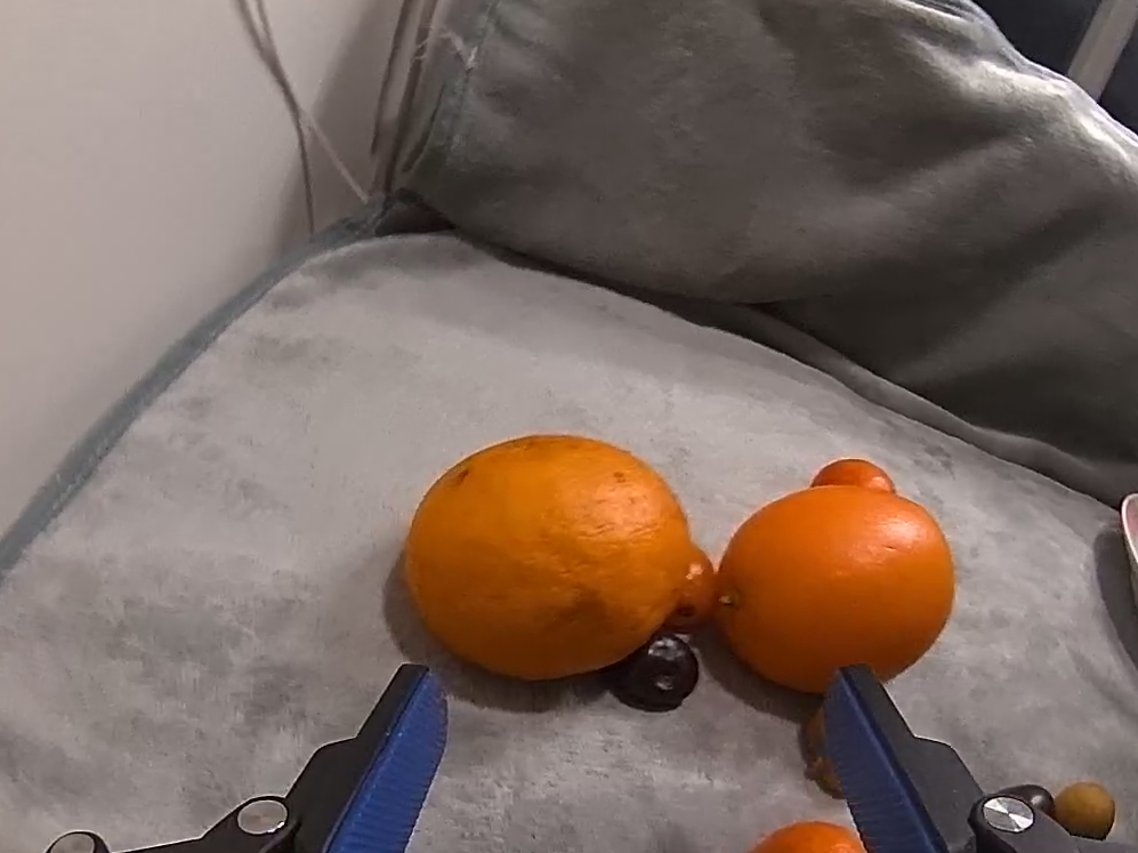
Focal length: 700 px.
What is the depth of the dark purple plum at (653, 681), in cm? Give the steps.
Actual size ≈ 2.4 cm
Edges: (623, 703), (696, 652)
Size in the image = sqrt((696 - 623)^2 + (703 - 652)^2) = 89 px
Depth = focal length * actual size / size in the image = 700 * 2.4 / 89 = 18.9 cm
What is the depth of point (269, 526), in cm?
18.5
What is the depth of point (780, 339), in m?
0.371
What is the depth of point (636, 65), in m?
0.289
